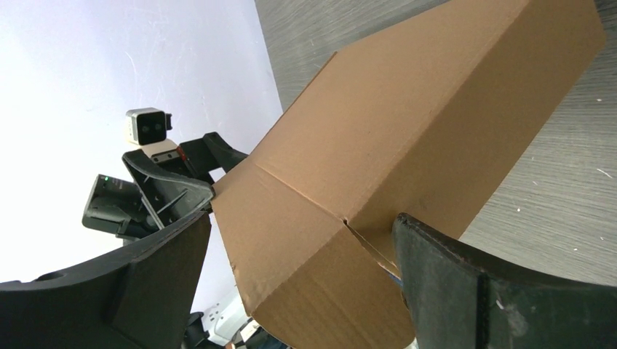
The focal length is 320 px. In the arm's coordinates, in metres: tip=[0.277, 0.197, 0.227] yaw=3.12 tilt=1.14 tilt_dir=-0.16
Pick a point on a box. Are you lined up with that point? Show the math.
Box: pixel (437, 110)
Spot straight below the gripper: (331, 204)
Offset right in the picture ≈ -0.002 m
Offset up in the picture ≈ 0.038 m
Picture right, in the arm's axes = (cos(yaw), sin(yaw)) = (cos(3.12), sin(3.12)) = (-1.000, 0.022)
Picture up, in the arm's axes = (-sin(yaw), cos(yaw)) = (-0.022, -1.000)
Move = offset right * picture right + offset up * picture up = -0.002 * (-1.000, 0.022) + 0.038 * (-0.022, -1.000) = (0.001, -0.038) m
Target = tip + move = (0.277, 0.197) + (0.001, -0.038) = (0.278, 0.159) m
Length of the move = sqrt(0.001^2 + (-0.038)^2) = 0.038 m
Lined up (within 0.02 m)? 0.038 >= 0.02, so no
